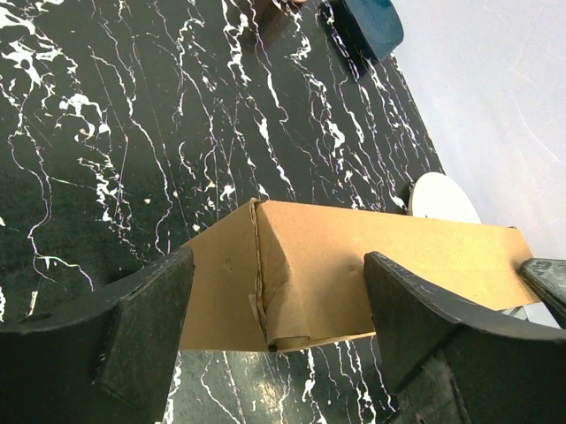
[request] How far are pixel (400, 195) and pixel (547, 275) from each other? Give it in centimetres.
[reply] 29.8 centimetres
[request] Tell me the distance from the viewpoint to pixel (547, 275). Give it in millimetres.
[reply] 239 millimetres
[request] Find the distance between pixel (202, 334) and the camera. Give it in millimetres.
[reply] 188 millimetres
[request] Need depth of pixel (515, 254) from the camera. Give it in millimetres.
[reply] 256 millimetres
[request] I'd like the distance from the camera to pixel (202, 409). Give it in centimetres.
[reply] 27.3 centimetres
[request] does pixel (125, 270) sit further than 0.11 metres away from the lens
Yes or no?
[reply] Yes
